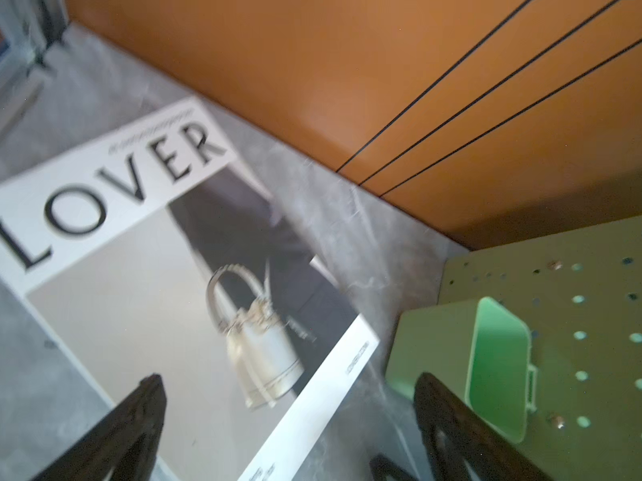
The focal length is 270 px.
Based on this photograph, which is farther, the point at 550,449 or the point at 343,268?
the point at 343,268

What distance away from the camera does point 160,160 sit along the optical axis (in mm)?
198

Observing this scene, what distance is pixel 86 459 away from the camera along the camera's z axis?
0.055 metres

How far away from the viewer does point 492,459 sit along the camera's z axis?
6.7 cm

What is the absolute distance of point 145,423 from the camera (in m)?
0.074

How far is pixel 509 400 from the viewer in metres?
0.242

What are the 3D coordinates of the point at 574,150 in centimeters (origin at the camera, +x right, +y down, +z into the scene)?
(22.7, -7.6, 27.1)

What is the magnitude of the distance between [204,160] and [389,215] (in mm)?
241

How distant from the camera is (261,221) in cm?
22.9

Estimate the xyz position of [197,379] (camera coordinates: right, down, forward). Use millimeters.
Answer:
(-85, 89, 177)

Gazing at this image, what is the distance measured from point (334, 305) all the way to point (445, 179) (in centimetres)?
20.1

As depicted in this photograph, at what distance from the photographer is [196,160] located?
8.38 inches

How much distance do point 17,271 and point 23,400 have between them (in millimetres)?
84

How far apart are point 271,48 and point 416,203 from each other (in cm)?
25.5

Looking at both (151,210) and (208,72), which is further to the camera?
(208,72)

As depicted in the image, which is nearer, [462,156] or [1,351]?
[1,351]

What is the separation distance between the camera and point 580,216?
345mm

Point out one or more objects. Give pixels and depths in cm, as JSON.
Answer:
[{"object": "small green cup", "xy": [499, 354], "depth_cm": 26.8}]
